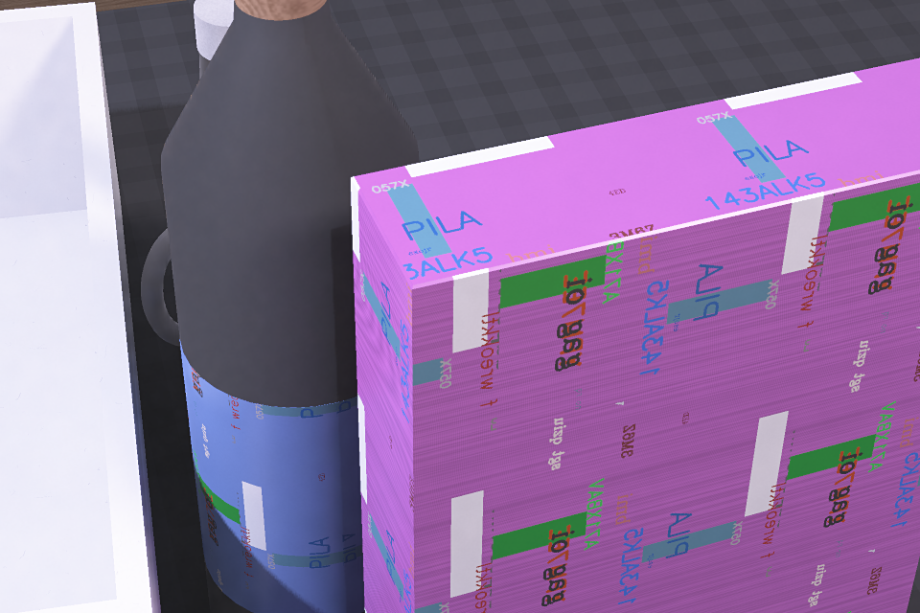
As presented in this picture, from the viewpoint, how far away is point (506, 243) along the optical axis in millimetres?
563

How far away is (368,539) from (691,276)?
168 mm

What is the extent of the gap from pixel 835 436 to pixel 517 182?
0.16 meters

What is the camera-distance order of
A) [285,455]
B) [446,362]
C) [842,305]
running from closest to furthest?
[446,362]
[842,305]
[285,455]

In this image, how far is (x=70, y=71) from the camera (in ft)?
3.14

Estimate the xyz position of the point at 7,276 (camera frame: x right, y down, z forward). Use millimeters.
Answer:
(-227, -15, 970)

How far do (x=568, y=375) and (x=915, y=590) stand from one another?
0.970ft

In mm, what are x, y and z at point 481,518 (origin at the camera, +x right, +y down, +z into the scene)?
(7, 68, 620)

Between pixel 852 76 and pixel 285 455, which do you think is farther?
pixel 285 455

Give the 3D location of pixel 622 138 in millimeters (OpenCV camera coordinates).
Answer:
(51, -52, 604)

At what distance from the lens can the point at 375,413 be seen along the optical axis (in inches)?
24.69

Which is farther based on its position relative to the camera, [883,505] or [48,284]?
[48,284]

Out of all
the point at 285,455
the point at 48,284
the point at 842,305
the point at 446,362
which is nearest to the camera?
the point at 446,362

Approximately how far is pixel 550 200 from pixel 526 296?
33mm

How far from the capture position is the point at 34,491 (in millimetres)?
856

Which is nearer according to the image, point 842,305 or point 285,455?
point 842,305

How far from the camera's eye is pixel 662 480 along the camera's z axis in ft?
2.10

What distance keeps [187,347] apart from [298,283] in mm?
69

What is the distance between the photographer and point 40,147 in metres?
0.98

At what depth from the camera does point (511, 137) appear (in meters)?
1.07

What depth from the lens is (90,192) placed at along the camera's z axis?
83.0cm

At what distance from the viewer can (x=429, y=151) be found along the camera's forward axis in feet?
3.48

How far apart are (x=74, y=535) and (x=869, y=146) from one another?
40.5 centimetres
